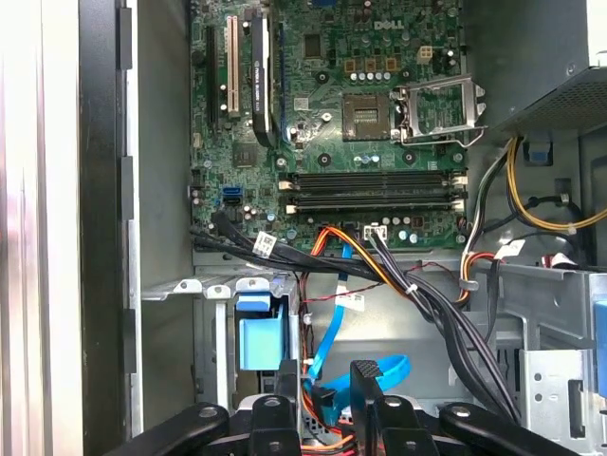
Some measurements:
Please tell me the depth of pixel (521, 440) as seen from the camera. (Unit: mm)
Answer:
95
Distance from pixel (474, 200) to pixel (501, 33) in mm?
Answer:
133
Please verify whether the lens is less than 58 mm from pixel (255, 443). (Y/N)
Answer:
N
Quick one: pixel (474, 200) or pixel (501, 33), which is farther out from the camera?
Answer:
pixel (474, 200)
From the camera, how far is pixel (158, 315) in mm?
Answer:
270
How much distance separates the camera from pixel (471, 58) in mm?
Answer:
328
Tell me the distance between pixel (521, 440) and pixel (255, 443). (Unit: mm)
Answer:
67
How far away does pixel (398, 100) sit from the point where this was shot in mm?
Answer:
331
